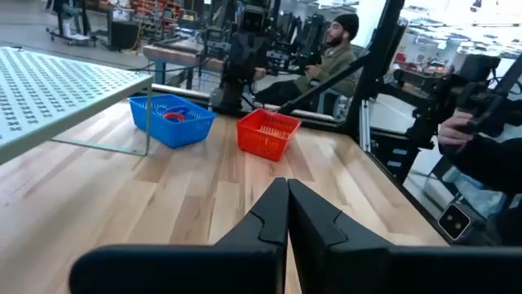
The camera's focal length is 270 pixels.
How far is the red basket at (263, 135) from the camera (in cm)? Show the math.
Actual size: about 11.5 cm
Opposite edges: (237, 123), (289, 141)
Size in the image = sqrt((289 - 237)^2 + (141 - 123)^2) = 55 px
Depth = focal length * actual size / size in the image = 270 * 11.5 / 55 = 56.5 cm
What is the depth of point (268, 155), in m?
0.54
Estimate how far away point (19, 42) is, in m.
3.10
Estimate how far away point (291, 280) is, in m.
0.29
